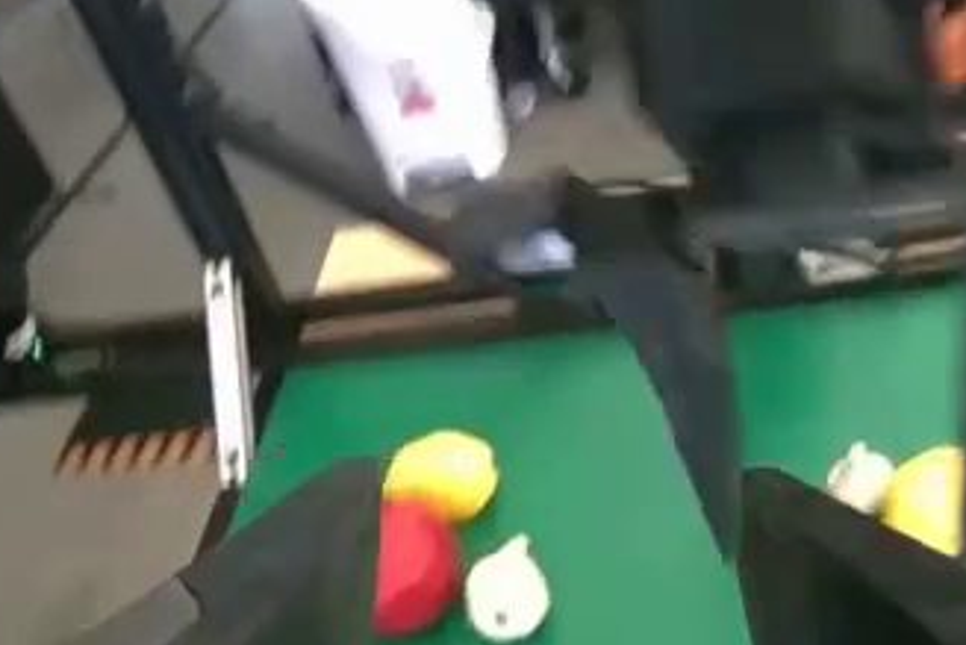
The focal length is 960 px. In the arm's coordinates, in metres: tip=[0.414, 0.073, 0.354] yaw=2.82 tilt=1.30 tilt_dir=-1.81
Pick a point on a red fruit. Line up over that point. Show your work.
Red fruit: at (419, 561)
Spot straight below the gripper: below the image
Gap right in the image: about -0.124 m
Gap up in the image: about 0.251 m
Image right, in the arm's axes = (cos(yaw), sin(yaw)) = (cos(2.82), sin(2.82)) = (-0.949, 0.316)
Image up, in the arm's axes = (-sin(yaw), cos(yaw)) = (-0.316, -0.949)
Move = gap right * image right + gap up * image up = -0.124 * (-0.949, 0.316) + 0.251 * (-0.316, -0.949) = (0.038, -0.277) m
New position = tip + move = (0.414, 0.073) + (0.038, -0.277) = (0.452, -0.204) m
Distance to move = sqrt(0.038^2 + (-0.277)^2) = 0.280 m
Already lined up (within 0.02 m)? 0.280 >= 0.02, so no
